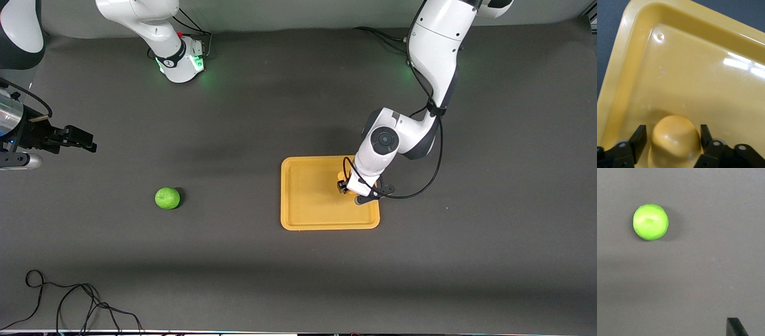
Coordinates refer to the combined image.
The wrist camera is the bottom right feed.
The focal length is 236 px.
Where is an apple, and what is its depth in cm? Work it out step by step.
Pixel: (651, 222)
Edge pixels: (632, 222), (668, 222)
Apparent span = 668 − 632 = 36 px
Physical span ≈ 7.7 cm
Depth = focal length × physical span ÷ apparent span = 236 × 7.7 ÷ 36 = 50.5 cm
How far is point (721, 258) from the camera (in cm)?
56.8
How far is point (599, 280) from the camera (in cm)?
58.2
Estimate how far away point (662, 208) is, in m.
0.51
